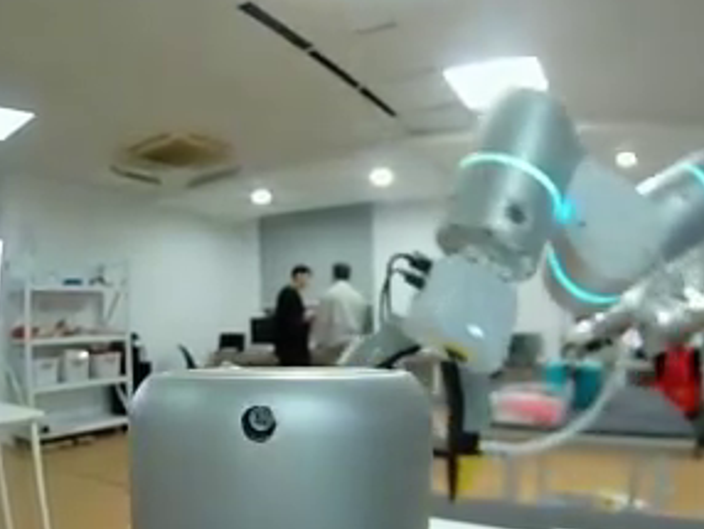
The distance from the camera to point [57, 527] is 2.15 metres.
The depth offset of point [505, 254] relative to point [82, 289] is -4.05 metres.
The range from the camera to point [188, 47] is 2.69 metres.
